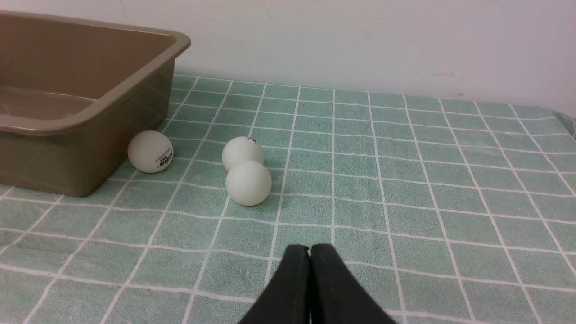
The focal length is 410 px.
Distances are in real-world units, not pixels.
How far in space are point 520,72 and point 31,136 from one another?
57.1 centimetres

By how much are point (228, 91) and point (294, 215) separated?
10.53 inches

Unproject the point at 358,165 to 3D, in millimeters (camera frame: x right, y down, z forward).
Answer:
(65, -4, 425)

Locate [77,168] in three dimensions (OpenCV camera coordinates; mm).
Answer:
(-180, -1, 338)

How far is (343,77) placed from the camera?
1.914 feet

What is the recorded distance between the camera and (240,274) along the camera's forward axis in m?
0.301

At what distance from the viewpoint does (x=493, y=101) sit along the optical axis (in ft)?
1.915

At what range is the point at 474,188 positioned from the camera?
1.315 ft

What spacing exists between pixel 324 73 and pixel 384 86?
3.52 inches

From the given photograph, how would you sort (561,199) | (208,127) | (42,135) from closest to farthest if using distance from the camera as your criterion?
(42,135) < (561,199) < (208,127)

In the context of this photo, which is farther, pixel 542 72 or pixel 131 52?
pixel 542 72

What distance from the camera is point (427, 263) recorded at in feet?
1.039

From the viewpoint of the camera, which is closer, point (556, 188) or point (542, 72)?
point (556, 188)

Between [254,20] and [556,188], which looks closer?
[556,188]

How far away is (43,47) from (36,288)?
31.6cm

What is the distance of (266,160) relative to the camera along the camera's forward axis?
42.6 centimetres

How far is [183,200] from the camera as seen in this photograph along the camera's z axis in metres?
0.369

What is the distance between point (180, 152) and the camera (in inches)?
16.99

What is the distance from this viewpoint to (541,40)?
20.86 inches

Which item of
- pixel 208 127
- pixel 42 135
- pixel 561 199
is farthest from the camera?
pixel 208 127

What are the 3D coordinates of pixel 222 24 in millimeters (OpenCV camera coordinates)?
(-99, -195, 551)

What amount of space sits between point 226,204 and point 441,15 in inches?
14.54

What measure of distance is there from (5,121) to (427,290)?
0.324 metres
